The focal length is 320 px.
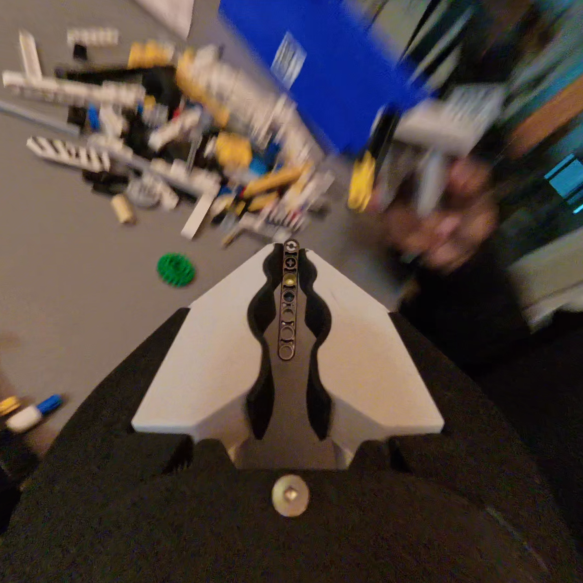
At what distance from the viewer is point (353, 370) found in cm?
7.7

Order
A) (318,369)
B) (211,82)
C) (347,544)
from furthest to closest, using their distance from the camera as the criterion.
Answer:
(211,82) > (318,369) > (347,544)

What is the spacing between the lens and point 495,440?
0.062 metres

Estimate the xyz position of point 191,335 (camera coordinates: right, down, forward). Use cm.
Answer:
(-2.7, 1.2, 8.7)

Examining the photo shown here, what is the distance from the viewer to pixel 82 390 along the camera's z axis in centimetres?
14.0

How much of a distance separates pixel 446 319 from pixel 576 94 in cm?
270.1

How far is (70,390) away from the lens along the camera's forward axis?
0.452 feet

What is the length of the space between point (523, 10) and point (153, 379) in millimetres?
2617

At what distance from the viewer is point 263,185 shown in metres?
0.259

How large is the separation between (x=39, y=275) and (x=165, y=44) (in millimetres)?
275

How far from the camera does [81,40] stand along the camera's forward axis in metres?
0.232

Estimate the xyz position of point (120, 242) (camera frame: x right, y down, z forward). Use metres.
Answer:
(-0.097, -0.028, 0.181)

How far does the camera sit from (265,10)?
38.3cm

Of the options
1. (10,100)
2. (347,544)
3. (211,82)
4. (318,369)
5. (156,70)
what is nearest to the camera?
(347,544)

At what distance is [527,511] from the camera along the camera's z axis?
5.3 cm

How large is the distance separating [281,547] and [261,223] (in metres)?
0.227

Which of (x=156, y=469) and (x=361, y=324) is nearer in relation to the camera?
(x=156, y=469)

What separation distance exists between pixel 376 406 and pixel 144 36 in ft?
1.247

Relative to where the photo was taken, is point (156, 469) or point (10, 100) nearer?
point (156, 469)

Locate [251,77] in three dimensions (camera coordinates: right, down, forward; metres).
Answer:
(-0.050, -0.268, 0.387)

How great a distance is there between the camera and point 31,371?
133 millimetres

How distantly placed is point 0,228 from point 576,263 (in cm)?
396.9
